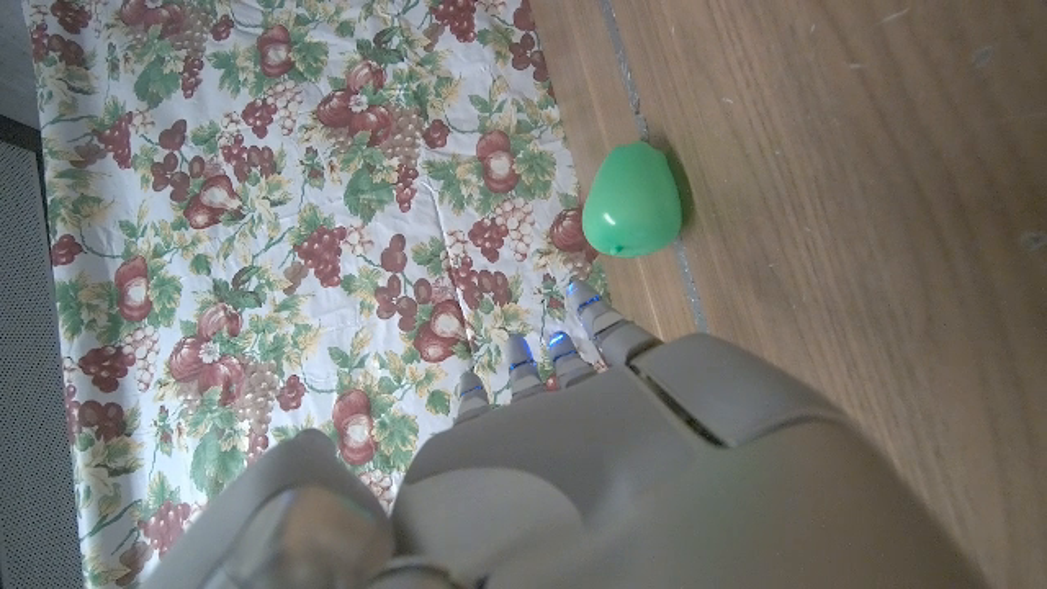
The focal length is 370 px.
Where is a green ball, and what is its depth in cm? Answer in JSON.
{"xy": [630, 213], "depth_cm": 24.4}
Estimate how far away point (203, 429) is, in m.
0.526
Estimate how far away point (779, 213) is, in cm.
17.4
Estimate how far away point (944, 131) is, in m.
0.105
